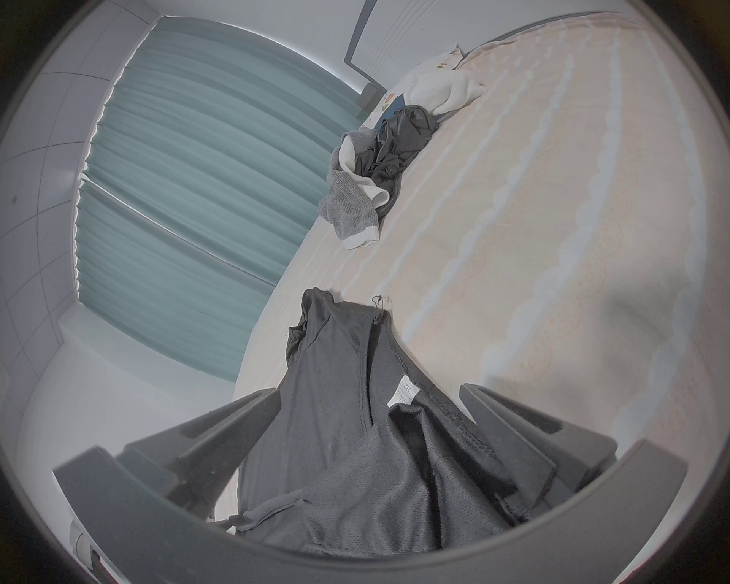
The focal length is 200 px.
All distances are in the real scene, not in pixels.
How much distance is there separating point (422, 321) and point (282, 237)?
160.7cm

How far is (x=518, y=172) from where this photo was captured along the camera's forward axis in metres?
0.131

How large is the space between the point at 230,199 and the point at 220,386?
83.73 inches

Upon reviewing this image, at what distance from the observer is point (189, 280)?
4.607 ft

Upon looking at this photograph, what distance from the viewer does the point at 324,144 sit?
126.4cm

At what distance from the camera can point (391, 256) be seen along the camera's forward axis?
250 millimetres

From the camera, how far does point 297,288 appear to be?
638 mm

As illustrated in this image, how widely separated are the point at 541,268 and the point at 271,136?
169.9 centimetres

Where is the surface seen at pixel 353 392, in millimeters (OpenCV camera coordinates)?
(-11, 100, 184)

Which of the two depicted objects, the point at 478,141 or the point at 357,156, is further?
the point at 357,156

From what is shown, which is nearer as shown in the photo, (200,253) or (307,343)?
(307,343)

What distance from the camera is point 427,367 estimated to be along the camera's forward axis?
0.137 meters

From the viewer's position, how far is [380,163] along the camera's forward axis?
1.103 feet

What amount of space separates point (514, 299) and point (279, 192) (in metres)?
1.641

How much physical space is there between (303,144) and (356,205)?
1.385 meters

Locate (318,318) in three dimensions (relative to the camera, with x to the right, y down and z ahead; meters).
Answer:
(-0.078, 0.046, 0.328)

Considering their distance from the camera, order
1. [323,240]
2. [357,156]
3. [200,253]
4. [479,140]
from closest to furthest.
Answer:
1. [479,140]
2. [357,156]
3. [323,240]
4. [200,253]

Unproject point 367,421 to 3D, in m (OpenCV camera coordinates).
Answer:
(0.003, 0.111, 0.151)

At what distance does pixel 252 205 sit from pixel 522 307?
5.586 feet

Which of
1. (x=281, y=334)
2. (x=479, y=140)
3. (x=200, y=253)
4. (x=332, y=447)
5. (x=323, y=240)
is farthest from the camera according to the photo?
(x=200, y=253)

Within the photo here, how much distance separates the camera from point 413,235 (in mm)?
229

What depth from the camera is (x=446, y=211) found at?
196 millimetres
